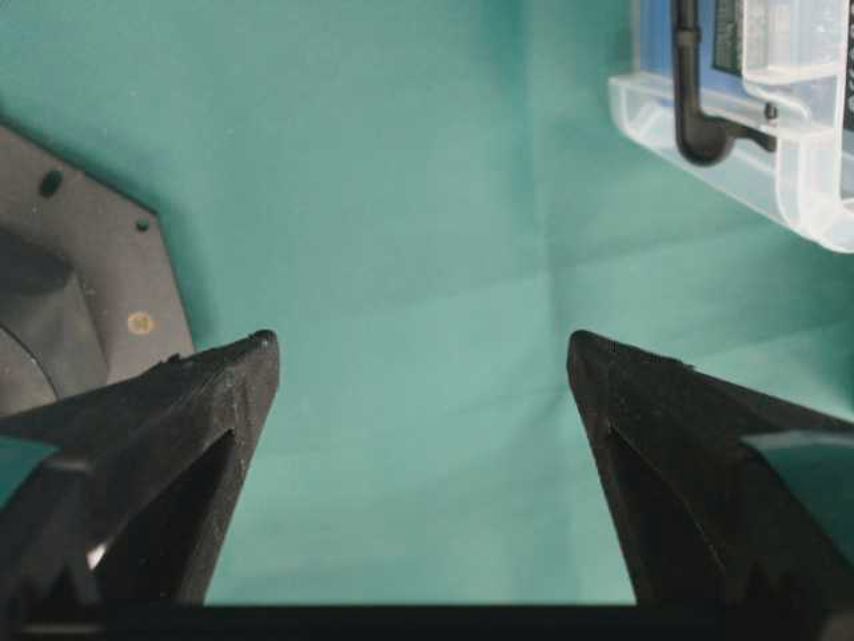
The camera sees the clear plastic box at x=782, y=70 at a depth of 10 in.
